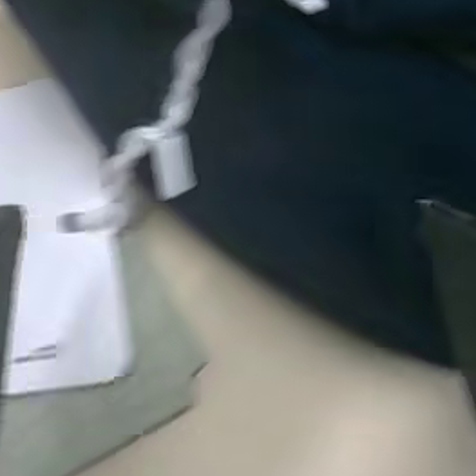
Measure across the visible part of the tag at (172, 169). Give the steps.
Actual span ~ 1.1 cm
Edges: (166, 134), (178, 195)
Span in the image = sqrt((178 - 166)**2 + (195 - 134)**2) = 62 px
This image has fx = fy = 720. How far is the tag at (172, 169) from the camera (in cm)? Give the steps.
Distance = focal length * actual span / span in the image = 720 * 1.1 / 62 = 12.8 cm
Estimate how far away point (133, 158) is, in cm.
12.4
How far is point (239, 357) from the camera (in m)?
0.116
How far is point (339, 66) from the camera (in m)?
0.121
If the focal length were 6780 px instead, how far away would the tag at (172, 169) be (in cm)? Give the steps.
Distance = focal length * actual span / span in the image = 6780 * 1.1 / 62 = 120.3 cm
